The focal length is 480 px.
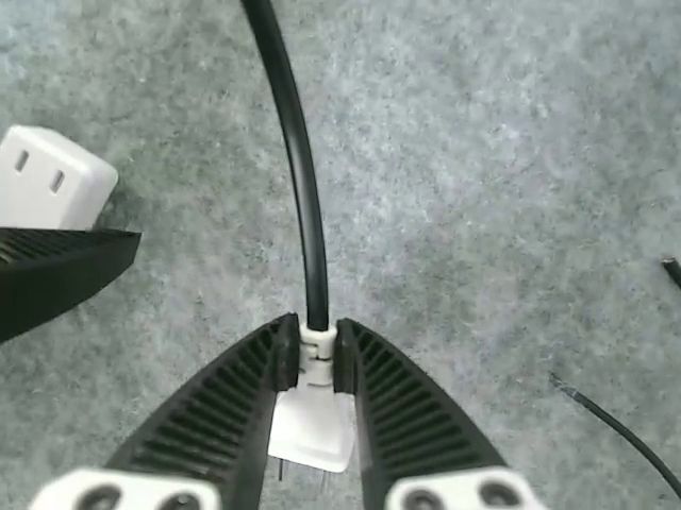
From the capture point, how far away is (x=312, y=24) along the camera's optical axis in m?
0.170

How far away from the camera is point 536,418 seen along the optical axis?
192 millimetres

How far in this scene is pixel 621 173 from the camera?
0.181 metres

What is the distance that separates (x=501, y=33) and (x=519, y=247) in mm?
78

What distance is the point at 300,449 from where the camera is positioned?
0.147m

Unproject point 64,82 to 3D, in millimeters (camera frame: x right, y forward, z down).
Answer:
(-97, 174, -61)

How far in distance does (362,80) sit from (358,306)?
0.274ft

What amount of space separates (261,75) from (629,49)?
0.134 meters

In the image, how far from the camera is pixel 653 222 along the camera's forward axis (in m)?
0.183

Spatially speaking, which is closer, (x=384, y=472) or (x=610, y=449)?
(x=384, y=472)

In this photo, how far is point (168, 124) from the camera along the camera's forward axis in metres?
0.175

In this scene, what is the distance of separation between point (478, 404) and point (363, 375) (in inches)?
3.99

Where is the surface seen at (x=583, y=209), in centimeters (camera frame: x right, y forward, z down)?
(9.3, 18.2, -1.5)

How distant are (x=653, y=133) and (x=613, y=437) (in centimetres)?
11.9

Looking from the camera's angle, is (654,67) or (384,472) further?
(654,67)

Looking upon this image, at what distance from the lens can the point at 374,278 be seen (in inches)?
7.23

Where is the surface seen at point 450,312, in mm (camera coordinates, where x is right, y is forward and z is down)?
(44, 186, 24)

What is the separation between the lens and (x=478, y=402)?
0.625 ft

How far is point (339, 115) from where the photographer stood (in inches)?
6.92

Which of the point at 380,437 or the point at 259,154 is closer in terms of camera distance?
the point at 380,437

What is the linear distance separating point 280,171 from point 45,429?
0.136m
